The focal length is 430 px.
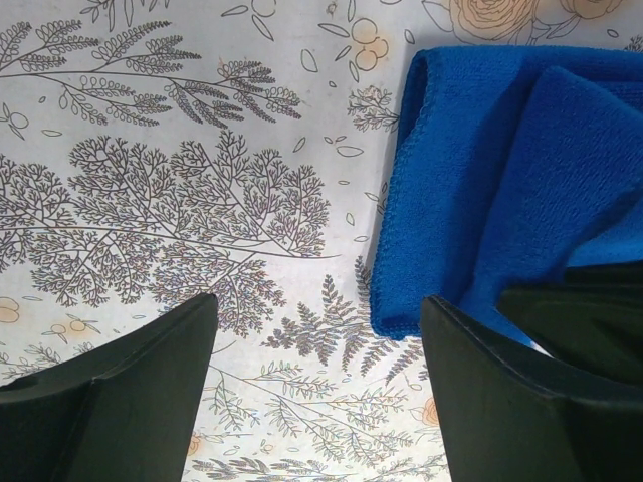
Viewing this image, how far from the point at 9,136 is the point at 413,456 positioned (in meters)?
0.30

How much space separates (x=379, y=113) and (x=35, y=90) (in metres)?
0.13

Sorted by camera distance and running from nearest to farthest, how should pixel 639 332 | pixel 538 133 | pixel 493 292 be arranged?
pixel 639 332, pixel 538 133, pixel 493 292

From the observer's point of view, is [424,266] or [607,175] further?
[424,266]

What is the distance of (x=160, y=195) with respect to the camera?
0.585 ft

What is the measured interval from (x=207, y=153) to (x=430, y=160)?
91 mm

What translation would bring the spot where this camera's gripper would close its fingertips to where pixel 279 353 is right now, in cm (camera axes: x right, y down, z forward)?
(-2.1, 4.0, 8.5)

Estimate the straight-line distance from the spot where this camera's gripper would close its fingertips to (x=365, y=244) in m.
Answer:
0.06

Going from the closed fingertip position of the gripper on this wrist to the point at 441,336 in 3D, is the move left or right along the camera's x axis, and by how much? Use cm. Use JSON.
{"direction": "right", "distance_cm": 3.5}

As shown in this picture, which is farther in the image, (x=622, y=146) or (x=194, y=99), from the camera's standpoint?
(x=194, y=99)

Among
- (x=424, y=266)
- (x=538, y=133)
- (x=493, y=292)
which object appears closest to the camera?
(x=538, y=133)

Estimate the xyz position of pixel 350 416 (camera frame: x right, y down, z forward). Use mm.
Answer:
(18, 110, 269)

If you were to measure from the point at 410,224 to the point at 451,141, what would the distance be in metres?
0.04

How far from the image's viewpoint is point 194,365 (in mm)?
123

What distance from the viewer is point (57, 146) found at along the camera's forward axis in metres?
0.16

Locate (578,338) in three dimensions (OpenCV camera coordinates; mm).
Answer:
(88, 34, 146)

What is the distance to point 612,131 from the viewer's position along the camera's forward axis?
0.14 metres

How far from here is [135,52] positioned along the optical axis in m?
0.15

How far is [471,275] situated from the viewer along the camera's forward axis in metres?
0.20

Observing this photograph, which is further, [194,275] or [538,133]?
[194,275]

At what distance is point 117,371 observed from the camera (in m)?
0.08

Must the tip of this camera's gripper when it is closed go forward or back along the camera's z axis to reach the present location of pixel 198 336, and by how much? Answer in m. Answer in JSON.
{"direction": "back", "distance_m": 0.021}

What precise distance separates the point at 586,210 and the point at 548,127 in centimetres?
3.4

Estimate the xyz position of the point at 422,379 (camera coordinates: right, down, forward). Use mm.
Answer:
(61, 84, 262)

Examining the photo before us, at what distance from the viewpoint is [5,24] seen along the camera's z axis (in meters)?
0.14

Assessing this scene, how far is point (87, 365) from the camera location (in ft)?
0.28

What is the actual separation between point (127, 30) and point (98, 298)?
0.385 ft
